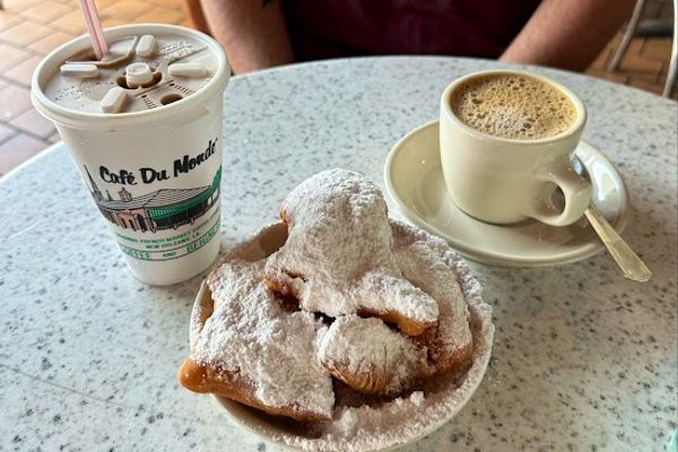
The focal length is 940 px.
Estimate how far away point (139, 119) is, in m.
0.445
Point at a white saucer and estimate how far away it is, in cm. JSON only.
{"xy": [486, 237], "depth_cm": 56.8}
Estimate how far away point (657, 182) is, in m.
0.611
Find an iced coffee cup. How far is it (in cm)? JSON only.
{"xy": [145, 139], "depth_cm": 45.5}
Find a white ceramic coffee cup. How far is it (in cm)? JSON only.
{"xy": [512, 166], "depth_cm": 54.1}
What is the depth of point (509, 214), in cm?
56.8
